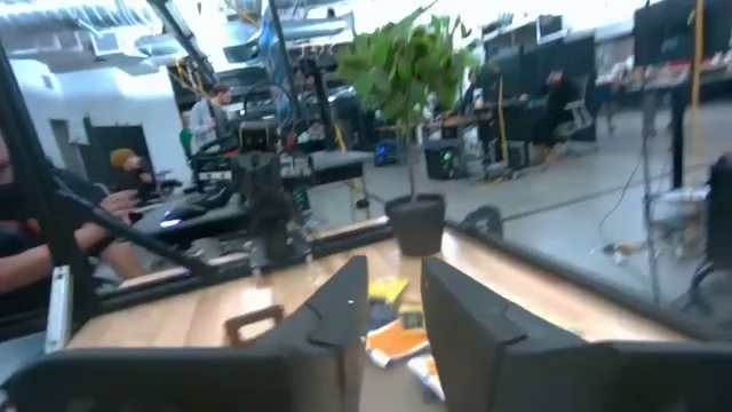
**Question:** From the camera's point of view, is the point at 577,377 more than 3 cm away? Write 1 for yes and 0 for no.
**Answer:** 1

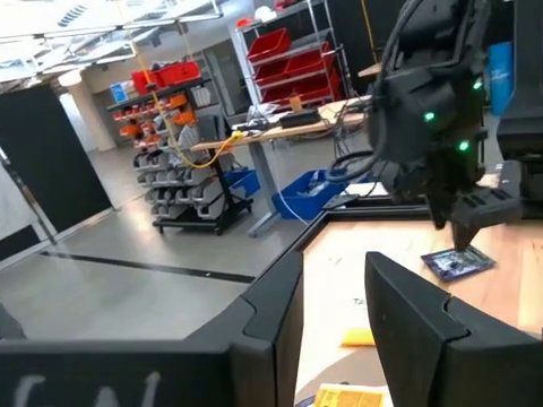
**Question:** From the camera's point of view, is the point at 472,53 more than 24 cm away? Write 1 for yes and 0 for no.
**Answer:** 1

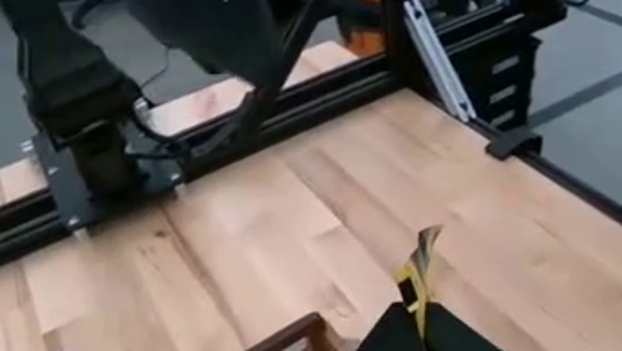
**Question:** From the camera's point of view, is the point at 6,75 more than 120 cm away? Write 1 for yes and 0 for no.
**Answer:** 1

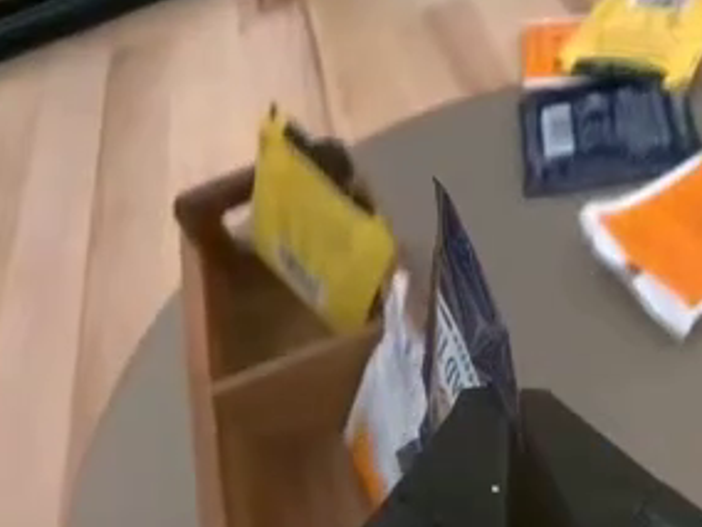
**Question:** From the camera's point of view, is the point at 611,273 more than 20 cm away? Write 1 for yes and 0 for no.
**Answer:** 1

